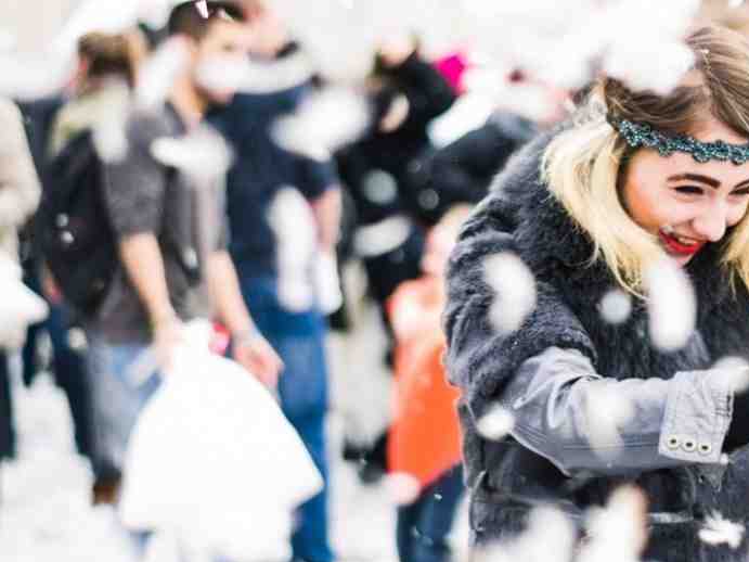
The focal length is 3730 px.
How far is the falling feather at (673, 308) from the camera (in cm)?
515.0
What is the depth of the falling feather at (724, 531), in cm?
518.9
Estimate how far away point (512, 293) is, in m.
4.929
